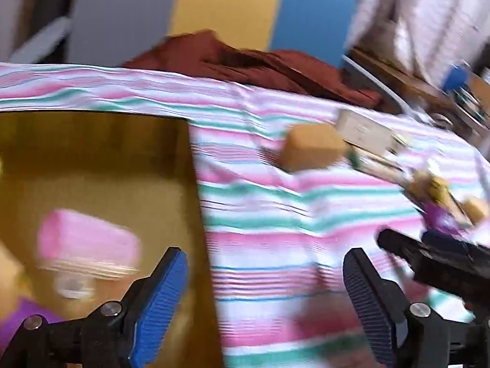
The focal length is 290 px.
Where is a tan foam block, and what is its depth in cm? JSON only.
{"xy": [311, 145], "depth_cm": 35.0}
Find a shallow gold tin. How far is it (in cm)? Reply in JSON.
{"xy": [124, 168], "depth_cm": 28.8}
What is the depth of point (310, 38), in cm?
108.4
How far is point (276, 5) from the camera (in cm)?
96.4
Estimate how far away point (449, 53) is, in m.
1.551
